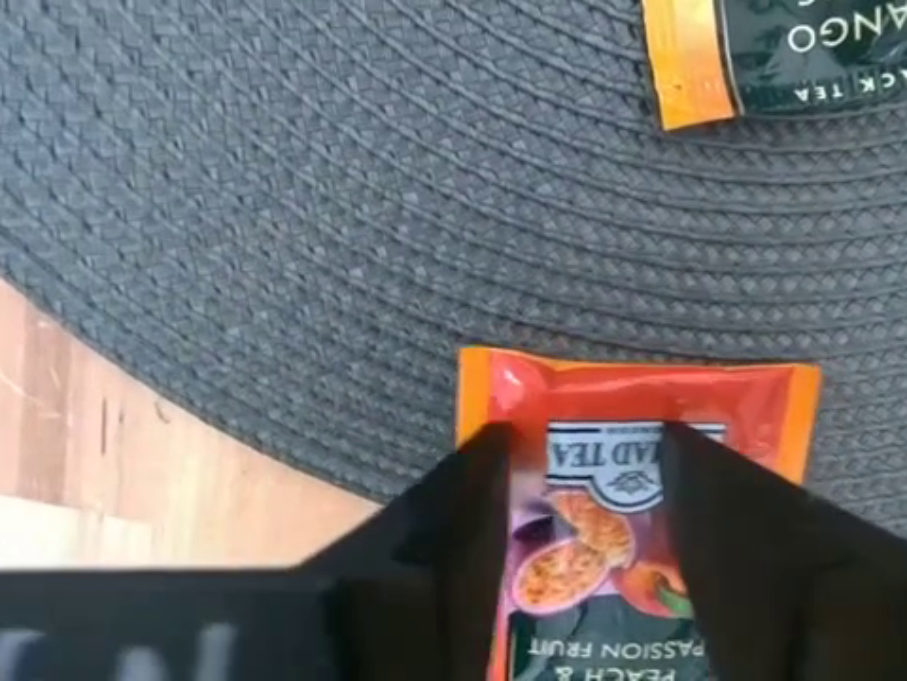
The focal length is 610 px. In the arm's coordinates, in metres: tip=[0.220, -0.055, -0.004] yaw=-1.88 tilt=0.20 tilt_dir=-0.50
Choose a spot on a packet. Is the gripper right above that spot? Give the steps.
Packet: at (596, 623)
Going straight down, the gripper lands at: (588, 452)
Offset right in the picture ≈ 0.001 m
Offset up in the picture ≈ -0.033 m
Picture right, in the arm's axes = (cos(yaw), sin(yaw)) = (cos(-1.88), sin(-1.88)) = (-0.304, -0.953)
Picture up, in the arm's axes = (-sin(yaw), cos(yaw)) = (0.953, -0.304)
Move = offset right · picture right + offset up · picture up = 0.001 · (-0.304, -0.953) + (-0.033) · (0.953, -0.304) = (-0.032, 0.009) m
Target = tip + move = (0.220, -0.055) + (-0.032, 0.009) = (0.188, -0.046) m
Distance to move = √((-0.032)² + 0.009²) = 0.033 m
Lined up (within 0.02 m)? 0.033 ≥ 0.02, so no
